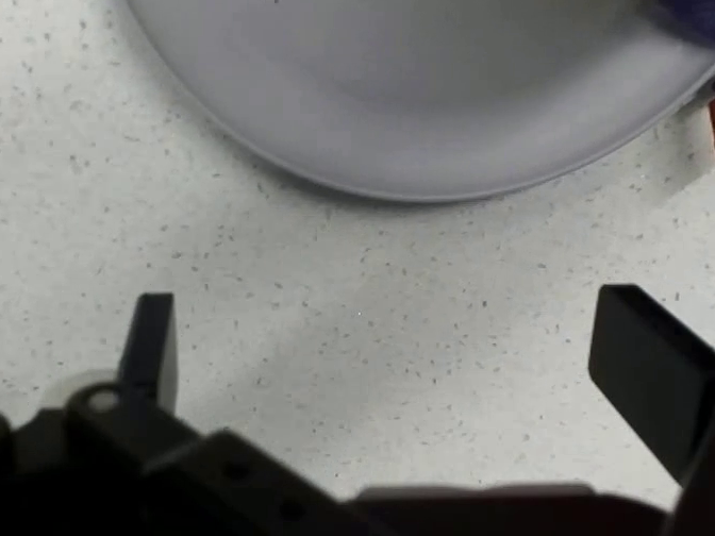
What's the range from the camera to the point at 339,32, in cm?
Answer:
29
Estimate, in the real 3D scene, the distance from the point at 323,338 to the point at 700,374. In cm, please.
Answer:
23
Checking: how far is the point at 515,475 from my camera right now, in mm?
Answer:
413
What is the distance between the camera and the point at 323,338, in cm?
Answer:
35
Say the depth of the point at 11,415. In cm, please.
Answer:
33
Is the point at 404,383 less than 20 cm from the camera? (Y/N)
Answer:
N.
